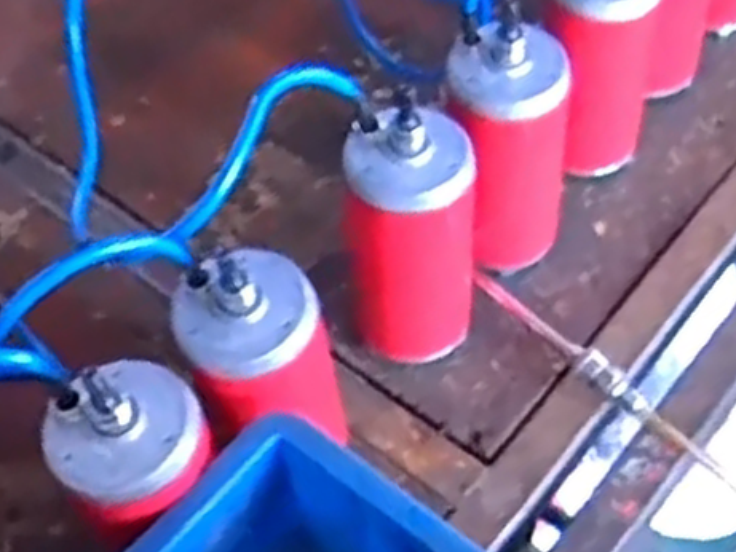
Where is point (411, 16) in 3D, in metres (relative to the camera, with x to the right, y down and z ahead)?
(0.039, -0.221, 0.966)

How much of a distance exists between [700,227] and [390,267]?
0.257 m

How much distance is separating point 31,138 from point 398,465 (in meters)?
0.398

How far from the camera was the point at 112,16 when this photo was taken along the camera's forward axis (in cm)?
95.3

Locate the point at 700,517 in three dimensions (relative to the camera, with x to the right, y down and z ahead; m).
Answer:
(0.352, 0.255, 1.153)

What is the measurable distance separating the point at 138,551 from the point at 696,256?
452mm

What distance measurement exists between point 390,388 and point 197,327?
0.204 metres

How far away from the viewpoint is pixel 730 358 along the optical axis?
0.756 meters

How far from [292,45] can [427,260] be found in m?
0.330

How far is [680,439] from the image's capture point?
0.714 meters

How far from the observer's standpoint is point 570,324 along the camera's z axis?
79.1 centimetres

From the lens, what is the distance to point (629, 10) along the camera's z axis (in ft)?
2.339

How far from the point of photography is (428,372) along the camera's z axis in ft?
2.486

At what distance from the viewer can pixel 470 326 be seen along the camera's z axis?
0.767 m

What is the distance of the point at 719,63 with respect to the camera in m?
0.914

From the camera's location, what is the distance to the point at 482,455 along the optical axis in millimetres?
720

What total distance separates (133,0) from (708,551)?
99.7 cm

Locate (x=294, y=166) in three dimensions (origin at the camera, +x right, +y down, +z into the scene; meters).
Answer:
(-0.053, -0.082, 0.862)
